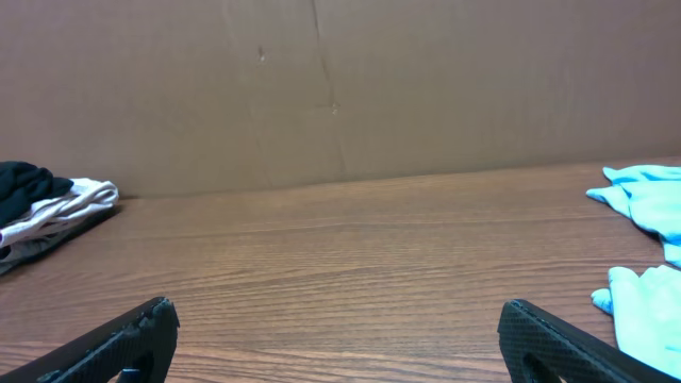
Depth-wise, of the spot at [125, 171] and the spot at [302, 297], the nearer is the spot at [302, 297].
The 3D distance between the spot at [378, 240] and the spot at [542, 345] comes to 383 millimetres.
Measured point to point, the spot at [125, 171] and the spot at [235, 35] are 390 millimetres apart.
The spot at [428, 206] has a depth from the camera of 519 millimetres.
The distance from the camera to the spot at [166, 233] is 577 millimetres.
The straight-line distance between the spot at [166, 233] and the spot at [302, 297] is 319 millimetres.
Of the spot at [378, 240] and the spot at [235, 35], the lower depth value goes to the spot at [378, 240].
